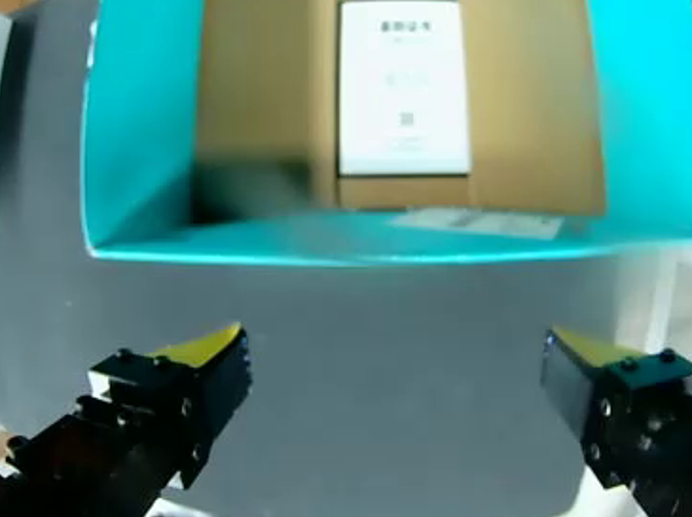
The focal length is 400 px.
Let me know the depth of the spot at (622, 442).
6.4cm
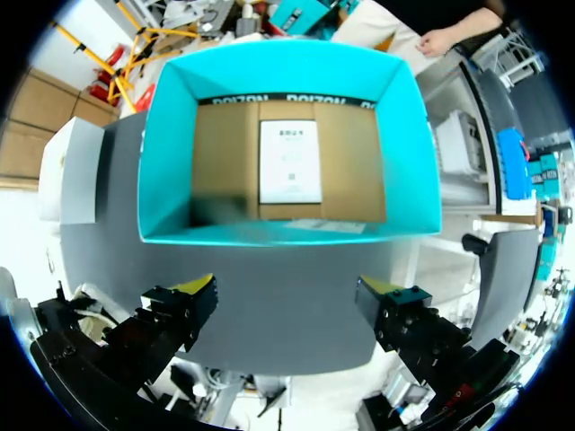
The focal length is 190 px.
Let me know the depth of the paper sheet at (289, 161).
34.5cm
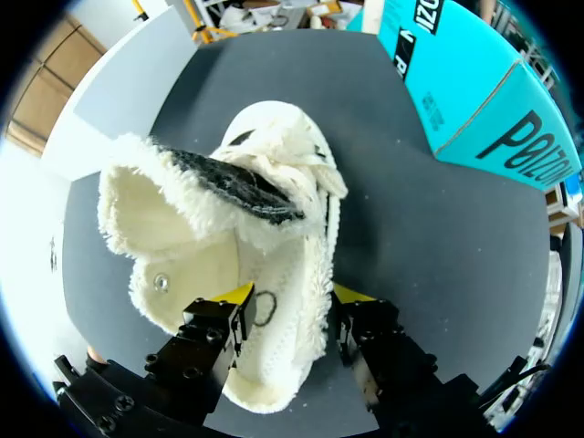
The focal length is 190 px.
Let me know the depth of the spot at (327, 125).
18.2cm
